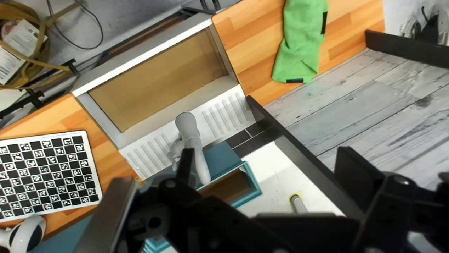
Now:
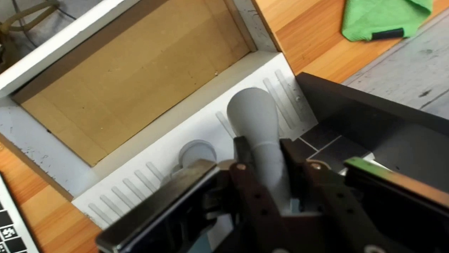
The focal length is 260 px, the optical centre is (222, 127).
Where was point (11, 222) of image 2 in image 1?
[86, 158]
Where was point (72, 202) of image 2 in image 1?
[119, 151]
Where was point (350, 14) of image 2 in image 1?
[275, 71]
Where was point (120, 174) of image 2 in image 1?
[146, 138]
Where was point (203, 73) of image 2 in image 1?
[195, 84]
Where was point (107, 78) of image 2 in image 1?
[139, 82]
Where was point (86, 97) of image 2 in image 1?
[126, 91]
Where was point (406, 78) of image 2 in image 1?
[293, 107]
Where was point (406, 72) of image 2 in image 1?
[295, 104]
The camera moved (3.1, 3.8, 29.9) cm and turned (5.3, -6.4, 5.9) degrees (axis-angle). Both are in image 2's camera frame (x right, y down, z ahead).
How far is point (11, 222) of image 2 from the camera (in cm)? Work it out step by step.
Match in image 1: (86, 158)
Lens distortion: small
Without the rotation = (86, 158) rotated by (-5.3, 6.4, -5.9) degrees = (124, 193)
Disparity in x = 124 - 11 = 113 px
Pixels from centre = 124 - 222 = -98 px
Depth = (focal length · move right - pixels from centre · move ahead) / disparity = (260 · 3.1 - (-98) · 29.9) / 113 = (806 - (-2930.2)) / 113 = 3736.2 / 113 = 33.1 cm
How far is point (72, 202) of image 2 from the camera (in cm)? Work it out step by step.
Match in image 1: (119, 151)
Lens distortion: small
Without the rotation = (119, 151) rotated by (-5.3, 6.4, -5.9) degrees = (154, 183)
Disparity in x = 154 - 72 = 82 px
Pixels from centre = 154 - 222 = -68 px
Depth = (focal length · move right - pixels from centre · move ahead) / disparity = (260 · 3.1 - (-68) · 29.9) / 82 = (806 - (-2033.2)) / 82 = 2839.2 / 82 = 34.6 cm
